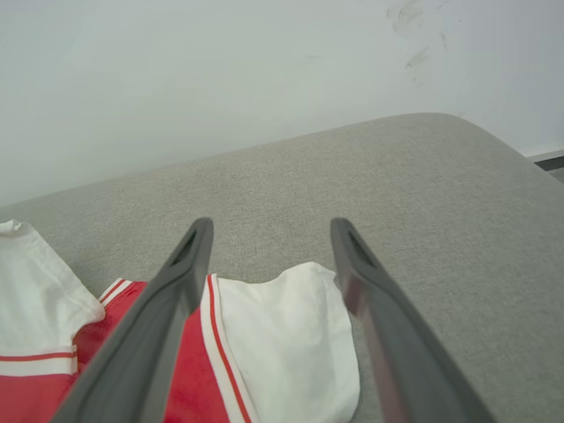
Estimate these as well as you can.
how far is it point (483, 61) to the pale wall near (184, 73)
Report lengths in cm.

Around 59.5cm, point to point.

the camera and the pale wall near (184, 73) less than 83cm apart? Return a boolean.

true

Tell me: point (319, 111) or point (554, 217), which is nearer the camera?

Point (554, 217) is the nearer one.

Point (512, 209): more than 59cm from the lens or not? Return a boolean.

false

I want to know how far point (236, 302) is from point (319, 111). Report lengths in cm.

Looks like 49.3cm.

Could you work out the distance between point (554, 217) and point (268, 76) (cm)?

Looks like 48.5cm.

